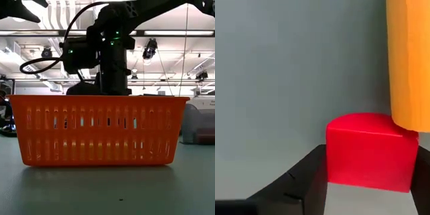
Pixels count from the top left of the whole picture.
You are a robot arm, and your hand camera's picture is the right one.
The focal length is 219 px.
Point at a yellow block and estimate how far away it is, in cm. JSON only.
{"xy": [429, 60], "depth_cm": 7.0}
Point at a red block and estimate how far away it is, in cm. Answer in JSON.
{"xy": [371, 152], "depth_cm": 9.2}
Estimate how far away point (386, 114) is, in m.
0.107
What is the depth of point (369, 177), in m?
0.097
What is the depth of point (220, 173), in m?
0.129
